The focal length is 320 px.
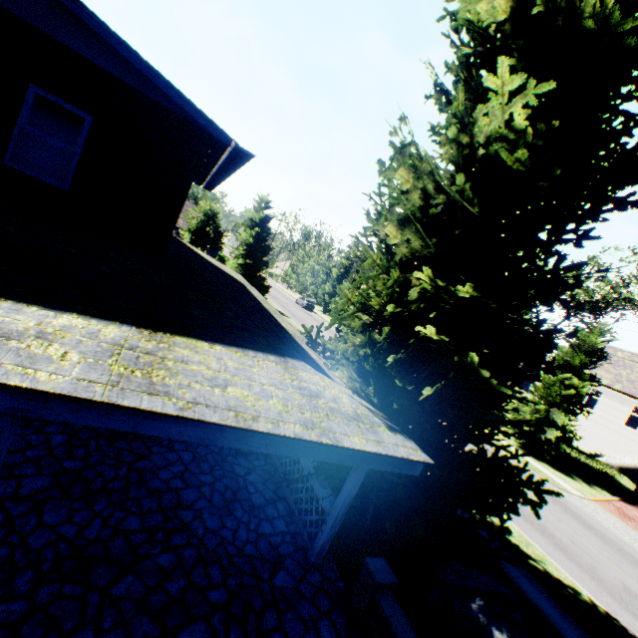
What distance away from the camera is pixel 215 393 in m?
4.25

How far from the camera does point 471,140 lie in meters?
5.55

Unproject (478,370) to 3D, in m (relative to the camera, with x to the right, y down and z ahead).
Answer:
(2.64, 0.85, 5.30)

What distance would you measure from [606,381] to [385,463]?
114 ft

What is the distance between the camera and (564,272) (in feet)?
16.5

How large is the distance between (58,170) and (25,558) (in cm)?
1578

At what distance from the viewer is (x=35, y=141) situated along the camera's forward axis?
44.4ft

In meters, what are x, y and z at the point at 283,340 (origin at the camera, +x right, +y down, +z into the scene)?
(-0.83, 0.50, 7.45)

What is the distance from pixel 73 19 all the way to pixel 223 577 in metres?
10.3

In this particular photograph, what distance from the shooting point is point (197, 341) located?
5125mm

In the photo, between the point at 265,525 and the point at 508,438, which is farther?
the point at 508,438

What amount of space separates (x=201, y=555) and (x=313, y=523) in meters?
2.25

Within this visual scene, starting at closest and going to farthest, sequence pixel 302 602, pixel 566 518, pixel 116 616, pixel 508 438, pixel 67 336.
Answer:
pixel 67 336 < pixel 116 616 < pixel 302 602 < pixel 508 438 < pixel 566 518

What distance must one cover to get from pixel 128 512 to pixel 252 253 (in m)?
25.3

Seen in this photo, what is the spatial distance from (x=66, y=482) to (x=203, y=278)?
5.03 metres

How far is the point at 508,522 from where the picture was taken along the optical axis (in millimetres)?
11336

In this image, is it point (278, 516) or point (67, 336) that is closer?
point (67, 336)

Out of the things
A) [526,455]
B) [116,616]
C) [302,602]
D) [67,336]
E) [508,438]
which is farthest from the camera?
[508,438]

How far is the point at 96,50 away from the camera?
623 cm

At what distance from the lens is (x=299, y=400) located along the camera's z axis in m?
5.15

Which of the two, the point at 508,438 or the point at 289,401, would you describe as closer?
the point at 289,401

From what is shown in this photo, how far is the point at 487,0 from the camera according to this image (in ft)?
17.0

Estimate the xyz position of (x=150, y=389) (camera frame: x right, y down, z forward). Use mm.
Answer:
(-1967, 818, 3713)
